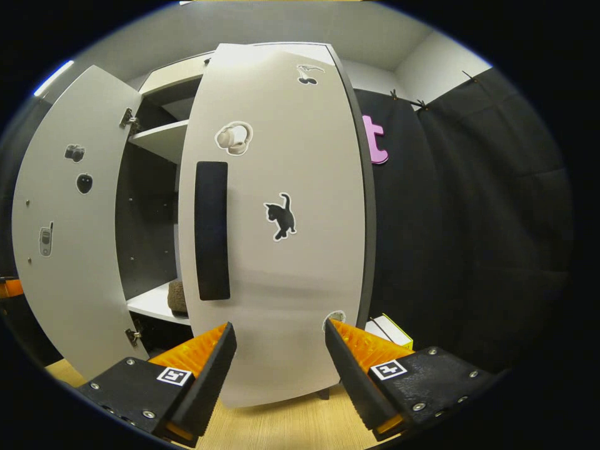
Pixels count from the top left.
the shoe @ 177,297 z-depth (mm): 306
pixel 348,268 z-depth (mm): 293
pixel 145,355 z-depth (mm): 294
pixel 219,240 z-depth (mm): 229
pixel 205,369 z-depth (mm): 70
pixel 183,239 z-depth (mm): 249
